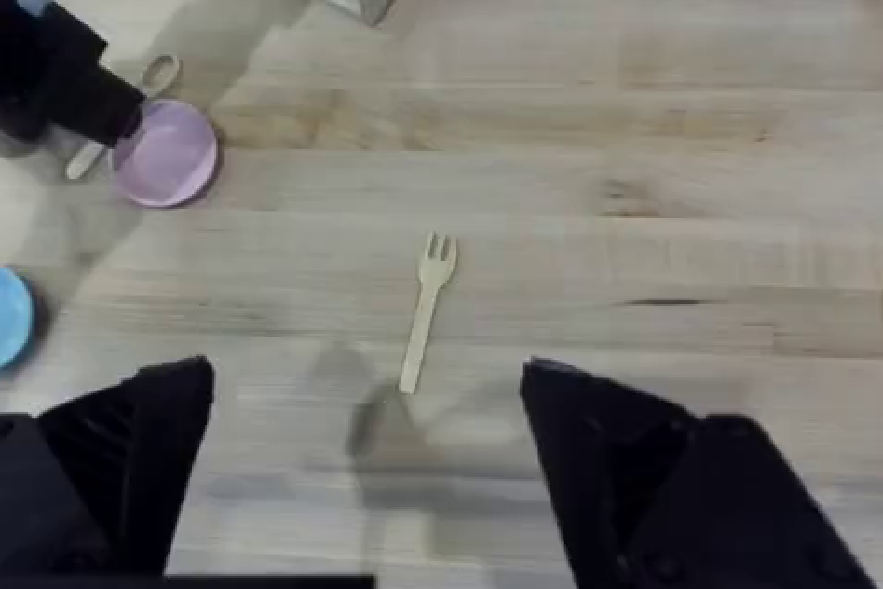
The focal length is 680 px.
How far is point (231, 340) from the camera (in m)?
0.47
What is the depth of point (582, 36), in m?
0.48
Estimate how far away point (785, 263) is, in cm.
45.0
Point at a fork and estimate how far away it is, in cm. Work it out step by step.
Pixel: (423, 308)
Endpoints: (396, 390), (445, 236)
Size in the image = √((445 − 396)² + (390 − 236)²) = 162 px
Physical size ≈ 11.1 cm
Distance = focal length × physical size ÷ size in the image = 680 × 11.1 ÷ 162 = 46.6 cm
